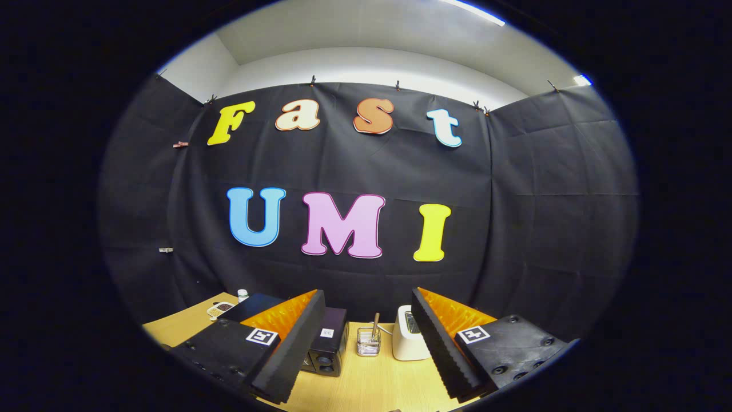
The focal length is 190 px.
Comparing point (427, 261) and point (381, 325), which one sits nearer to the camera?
point (381, 325)

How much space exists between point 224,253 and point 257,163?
1.848 feet

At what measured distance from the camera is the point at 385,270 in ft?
2.73

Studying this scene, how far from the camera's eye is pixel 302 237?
0.80m

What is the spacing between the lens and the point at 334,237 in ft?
2.66

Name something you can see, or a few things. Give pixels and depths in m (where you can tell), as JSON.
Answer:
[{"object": "clear glass holder", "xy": [369, 342]}, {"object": "small white dish", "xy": [220, 309]}, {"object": "small black appliance", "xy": [327, 346], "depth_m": 0.312}, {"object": "small white-capped bottle", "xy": [243, 295], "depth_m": 0.542}, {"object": "white toaster", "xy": [407, 341], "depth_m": 0.402}, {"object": "wooden table", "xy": [366, 383]}]

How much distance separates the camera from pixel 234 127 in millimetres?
751

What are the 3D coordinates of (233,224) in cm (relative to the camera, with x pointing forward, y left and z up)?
(75.7, 69.2, -6.4)

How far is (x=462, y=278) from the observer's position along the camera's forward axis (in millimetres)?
874

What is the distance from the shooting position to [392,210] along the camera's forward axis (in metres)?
0.84

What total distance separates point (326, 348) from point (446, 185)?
895mm

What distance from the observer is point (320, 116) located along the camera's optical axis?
0.81 meters

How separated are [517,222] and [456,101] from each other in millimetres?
915

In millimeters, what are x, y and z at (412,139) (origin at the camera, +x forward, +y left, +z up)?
(857, -206, 422)

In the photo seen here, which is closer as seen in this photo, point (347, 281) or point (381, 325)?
point (381, 325)

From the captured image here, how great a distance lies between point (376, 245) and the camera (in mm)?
828

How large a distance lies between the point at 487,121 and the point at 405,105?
56.2 cm
